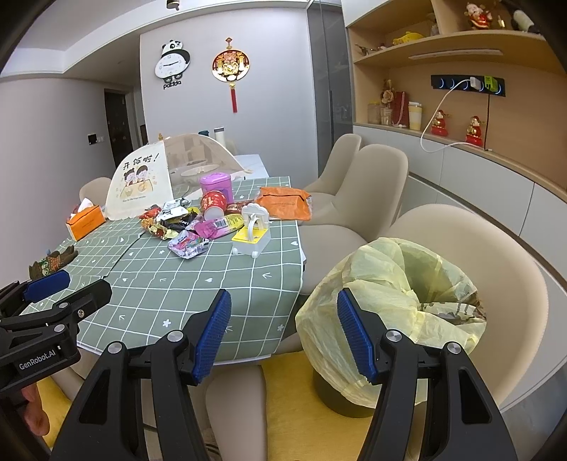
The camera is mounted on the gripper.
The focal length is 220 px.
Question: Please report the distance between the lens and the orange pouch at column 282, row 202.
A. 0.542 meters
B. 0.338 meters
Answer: A.

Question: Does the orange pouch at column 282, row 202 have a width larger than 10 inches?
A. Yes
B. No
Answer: B.

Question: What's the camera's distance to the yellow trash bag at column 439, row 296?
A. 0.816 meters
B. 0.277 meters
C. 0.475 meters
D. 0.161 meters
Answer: B.

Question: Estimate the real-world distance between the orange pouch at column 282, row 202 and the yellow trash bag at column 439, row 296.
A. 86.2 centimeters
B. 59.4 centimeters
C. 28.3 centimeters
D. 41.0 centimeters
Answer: D.

